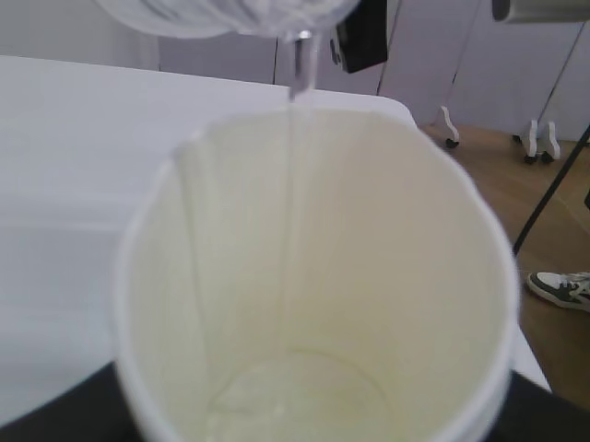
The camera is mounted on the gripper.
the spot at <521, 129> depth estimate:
2038 millimeters.
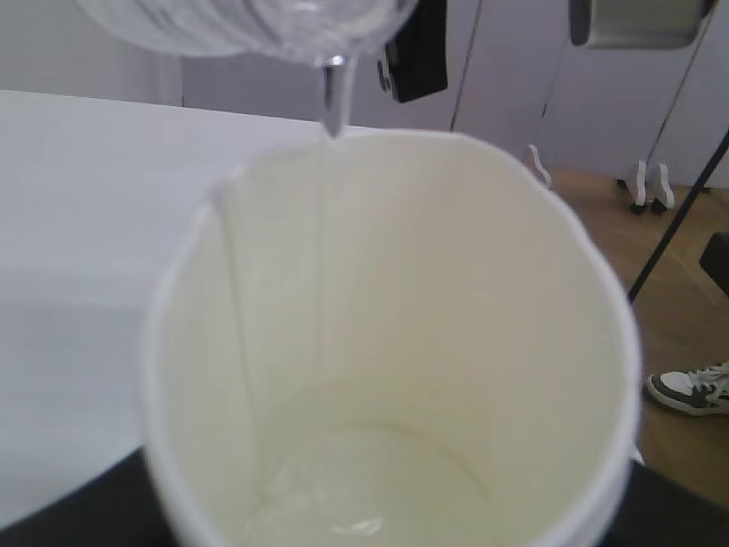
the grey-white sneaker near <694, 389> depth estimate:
1300 millimeters.
